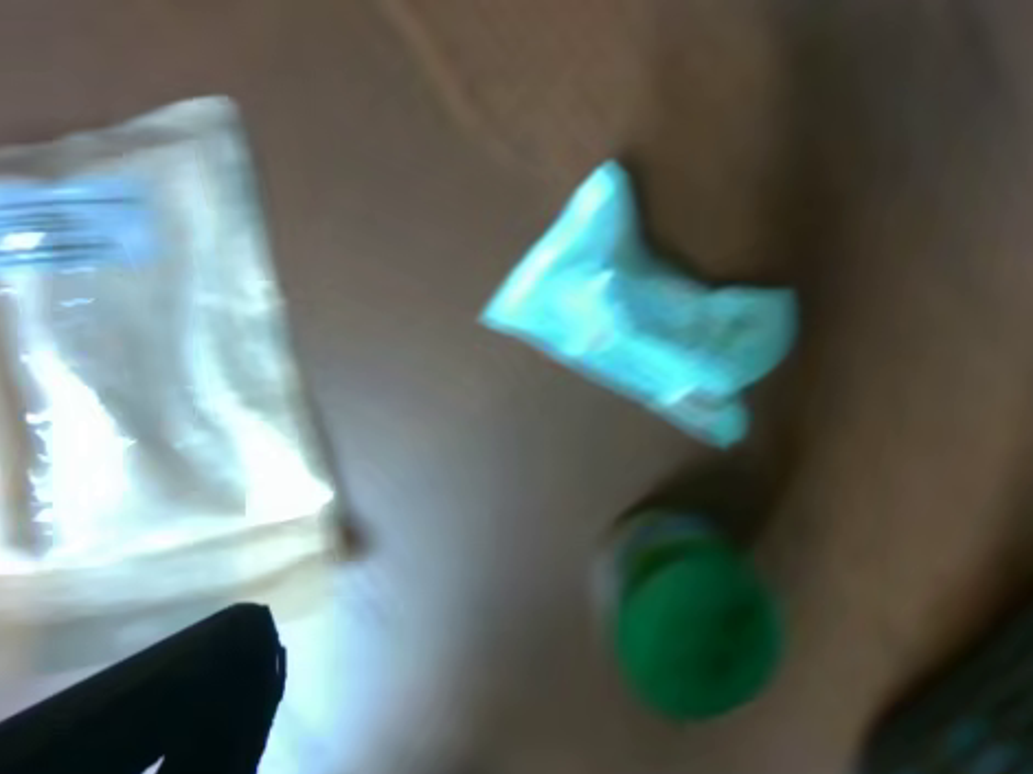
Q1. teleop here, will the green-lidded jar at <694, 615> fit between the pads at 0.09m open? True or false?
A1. True

